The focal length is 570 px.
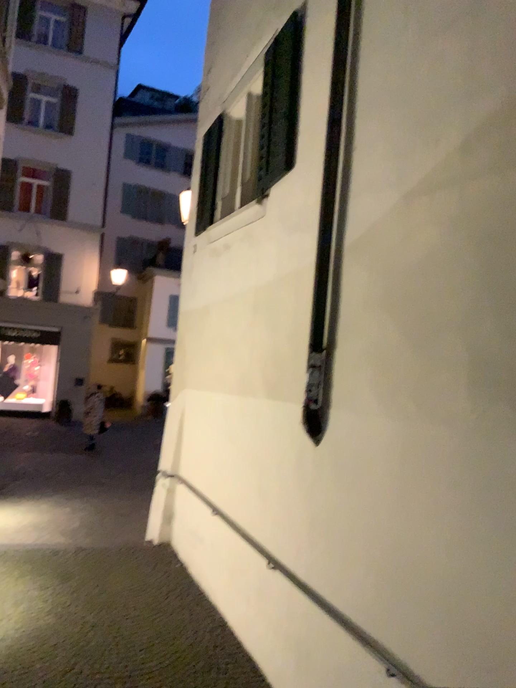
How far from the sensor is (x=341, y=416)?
343 centimetres

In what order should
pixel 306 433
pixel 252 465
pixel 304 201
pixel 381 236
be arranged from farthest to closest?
1. pixel 252 465
2. pixel 304 201
3. pixel 306 433
4. pixel 381 236

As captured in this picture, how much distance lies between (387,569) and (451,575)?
18.9 inches

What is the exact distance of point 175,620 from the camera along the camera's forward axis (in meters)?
4.91

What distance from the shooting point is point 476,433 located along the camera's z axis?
7.77 ft

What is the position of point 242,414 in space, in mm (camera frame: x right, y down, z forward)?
(-132, 675, 4996)

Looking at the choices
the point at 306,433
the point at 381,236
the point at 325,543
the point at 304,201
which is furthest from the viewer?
the point at 304,201

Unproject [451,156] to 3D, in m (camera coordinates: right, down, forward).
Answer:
(0.90, -0.84, 2.66)

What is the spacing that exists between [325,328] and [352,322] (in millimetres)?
220

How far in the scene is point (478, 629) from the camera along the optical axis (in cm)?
224

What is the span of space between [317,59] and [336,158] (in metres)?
1.04

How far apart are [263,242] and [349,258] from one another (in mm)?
1547

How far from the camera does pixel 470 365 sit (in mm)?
2441

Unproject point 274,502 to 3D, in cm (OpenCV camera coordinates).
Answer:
(13, 121, 418)

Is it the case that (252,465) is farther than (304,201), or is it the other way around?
(252,465)

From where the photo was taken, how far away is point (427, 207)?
2.81 m

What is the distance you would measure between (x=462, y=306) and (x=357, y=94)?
1.75 meters

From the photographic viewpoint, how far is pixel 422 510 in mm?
2631

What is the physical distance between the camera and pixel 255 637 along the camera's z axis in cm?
427

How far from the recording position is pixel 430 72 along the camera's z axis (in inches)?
113

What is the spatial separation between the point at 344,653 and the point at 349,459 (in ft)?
3.37

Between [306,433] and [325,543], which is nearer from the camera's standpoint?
[325,543]
